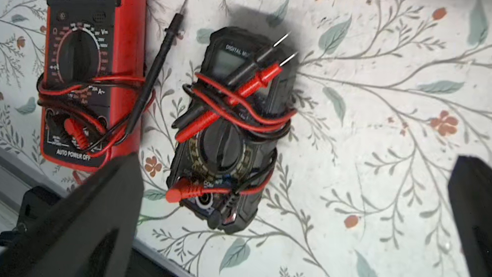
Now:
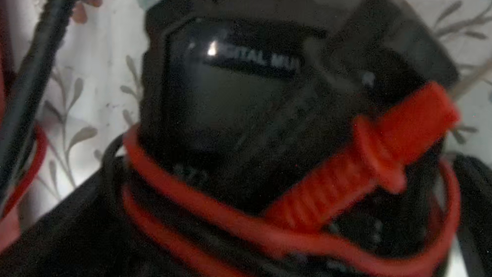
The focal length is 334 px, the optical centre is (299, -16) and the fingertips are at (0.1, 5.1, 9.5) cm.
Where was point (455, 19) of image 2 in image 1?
[311, 58]
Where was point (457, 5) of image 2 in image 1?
[312, 52]
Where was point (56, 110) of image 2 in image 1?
[159, 81]
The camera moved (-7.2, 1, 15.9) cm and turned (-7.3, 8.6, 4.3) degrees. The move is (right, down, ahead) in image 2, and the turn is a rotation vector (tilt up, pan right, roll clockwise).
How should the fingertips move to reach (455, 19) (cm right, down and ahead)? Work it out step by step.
Same point in image 1: (311, 58)
Lens distortion: small
Without the rotation = (311, 58) rotated by (7.3, -8.6, -4.3) degrees = (265, 15)
Disparity in x = 265 - 455 = -190 px
Pixels from centre = 265 - 299 = -34 px
Depth = (focal length * move right - pixels from centre * move ahead) / disparity = (334 * (-7.2) - (-34) * 15.9) / (-190) = (-2404.8 - (-540.6)) / (-190) = -1864.2 / (-190) = 9.8 cm
Right of the camera = (x - centre x) * depth / focal length = (455 - 299) * 9.8 / 334 = 4.6 cm
Down from the camera = (y - centre y) * depth / focal length = (19 - (-16)) * 9.8 / 334 = 1.0 cm
Offset = (right, down, depth) - fingertips = (4.6, 1.0, 9.8) - (0.1, 5.1, 9.5) = (4.5, -4.1, 0.3) cm
Would the fingertips close on that exact spot? no
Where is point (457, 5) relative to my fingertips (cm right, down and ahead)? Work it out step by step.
Same point in image 1: (312, 52)
Lens distortion: small
Without the rotation = (312, 52) rotated by (7.3, -8.6, -4.3) degrees = (265, 9)
Disparity in x = 265 - 457 = -192 px
Pixels from centre = 265 - 299 = -34 px
Depth = (focal length * move right - pixels from centre * move ahead) / disparity = (334 * (-7.2) - (-34) * 15.9) / (-192) = (-2404.8 - (-540.6)) / (-192) = -1864.2 / (-192) = 9.7 cm
Right of the camera = (x - centre x) * depth / focal length = (457 - 299) * 9.7 / 334 = 4.6 cm
Down from the camera = (y - centre y) * depth / focal length = (5 - (-16)) * 9.7 / 334 = 0.6 cm
Offset = (right, down, depth) - fingertips = (4.6, 0.6, 9.7) - (0.1, 5.1, 9.5) = (4.5, -4.5, 0.2) cm
Would the fingertips close on that exact spot? no
